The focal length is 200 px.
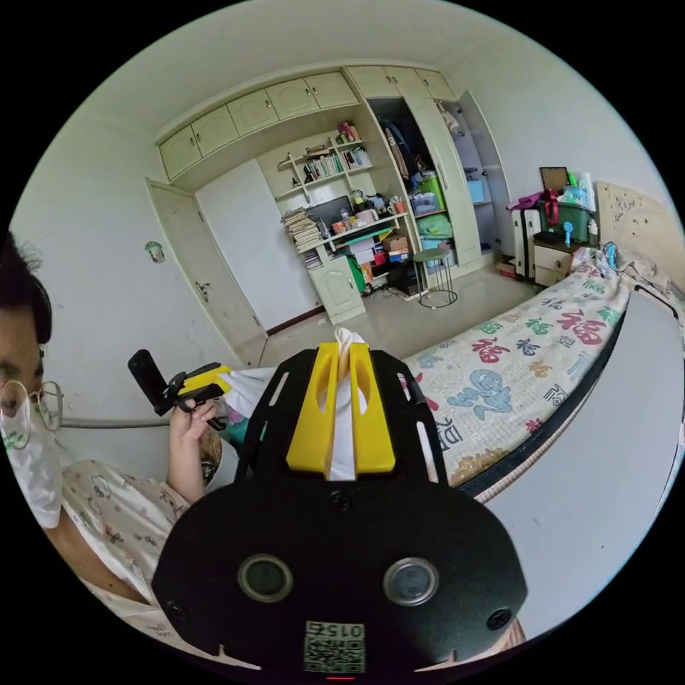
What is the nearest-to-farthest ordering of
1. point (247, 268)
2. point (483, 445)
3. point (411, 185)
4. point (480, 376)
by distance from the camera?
point (483, 445) < point (480, 376) < point (411, 185) < point (247, 268)

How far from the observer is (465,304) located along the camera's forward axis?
255.9 cm

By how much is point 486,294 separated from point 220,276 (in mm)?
4331

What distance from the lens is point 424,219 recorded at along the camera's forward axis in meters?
2.821

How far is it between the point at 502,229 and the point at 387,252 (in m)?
2.464

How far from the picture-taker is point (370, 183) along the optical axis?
9.980 feet

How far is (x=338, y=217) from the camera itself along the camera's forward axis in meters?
3.093

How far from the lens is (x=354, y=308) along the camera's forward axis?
337.8 centimetres

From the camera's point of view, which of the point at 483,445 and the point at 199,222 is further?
the point at 199,222

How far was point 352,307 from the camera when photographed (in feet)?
11.042

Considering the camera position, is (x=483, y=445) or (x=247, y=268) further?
(x=247, y=268)

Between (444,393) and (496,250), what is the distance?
4.395 meters

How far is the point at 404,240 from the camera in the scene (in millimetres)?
2958

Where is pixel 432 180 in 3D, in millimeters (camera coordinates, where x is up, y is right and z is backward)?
(2764, 1532, -2423)

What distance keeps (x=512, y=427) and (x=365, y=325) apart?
9.042 ft

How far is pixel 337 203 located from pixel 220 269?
2.354 m

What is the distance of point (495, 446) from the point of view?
0.388 meters

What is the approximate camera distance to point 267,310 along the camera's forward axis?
396.0 centimetres

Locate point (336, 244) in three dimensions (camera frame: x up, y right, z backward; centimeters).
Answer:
(167.6, -4.6, -299.8)

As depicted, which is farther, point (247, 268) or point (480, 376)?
point (247, 268)

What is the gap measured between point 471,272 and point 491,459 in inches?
159.08

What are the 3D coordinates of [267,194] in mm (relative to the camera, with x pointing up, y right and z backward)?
(2825, -1306, -2941)

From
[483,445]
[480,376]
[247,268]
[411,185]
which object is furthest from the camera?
[247,268]
